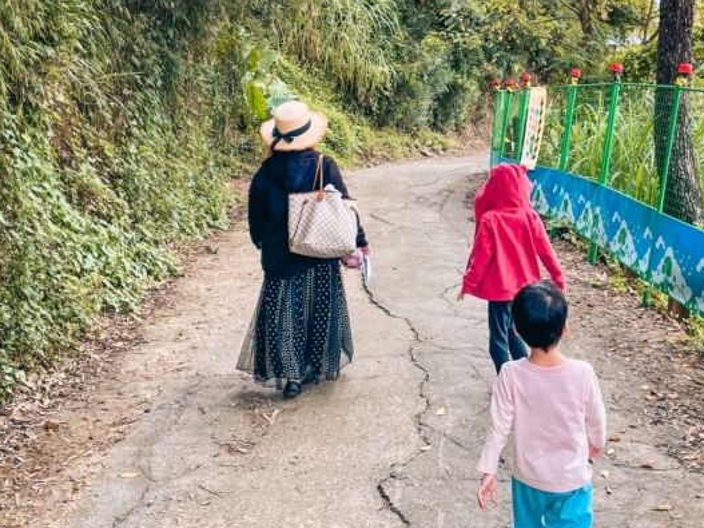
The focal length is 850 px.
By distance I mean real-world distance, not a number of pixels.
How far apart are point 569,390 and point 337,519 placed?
5.09 ft

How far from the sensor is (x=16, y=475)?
456 cm

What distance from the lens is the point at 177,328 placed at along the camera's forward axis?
7078mm

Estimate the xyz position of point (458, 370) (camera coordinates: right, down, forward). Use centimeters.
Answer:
(75, 75, 596)

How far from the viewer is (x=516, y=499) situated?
10.3 ft

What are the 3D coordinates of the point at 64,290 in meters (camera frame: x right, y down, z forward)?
(-2.03, 0.18, 6.35)

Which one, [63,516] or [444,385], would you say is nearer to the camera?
[63,516]

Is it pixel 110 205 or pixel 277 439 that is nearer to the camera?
pixel 277 439

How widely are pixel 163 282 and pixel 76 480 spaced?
3842 mm

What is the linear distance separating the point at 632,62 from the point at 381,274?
6.31m

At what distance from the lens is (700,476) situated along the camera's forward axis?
442 cm

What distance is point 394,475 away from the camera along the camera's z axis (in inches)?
174

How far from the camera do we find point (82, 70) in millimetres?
7811

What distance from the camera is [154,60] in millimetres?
9859

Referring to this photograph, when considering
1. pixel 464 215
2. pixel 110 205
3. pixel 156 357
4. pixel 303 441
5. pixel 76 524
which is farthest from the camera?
pixel 464 215

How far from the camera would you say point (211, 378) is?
593 centimetres

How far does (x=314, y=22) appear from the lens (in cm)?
1730

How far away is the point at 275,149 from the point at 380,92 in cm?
1678

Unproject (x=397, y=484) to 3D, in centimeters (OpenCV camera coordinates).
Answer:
(24, 110, 433)

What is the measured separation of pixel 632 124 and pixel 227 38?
18.5 ft

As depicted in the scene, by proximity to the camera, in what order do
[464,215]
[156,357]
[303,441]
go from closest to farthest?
[303,441]
[156,357]
[464,215]

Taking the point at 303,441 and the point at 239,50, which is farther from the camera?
the point at 239,50

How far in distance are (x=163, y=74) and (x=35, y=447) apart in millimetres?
6322
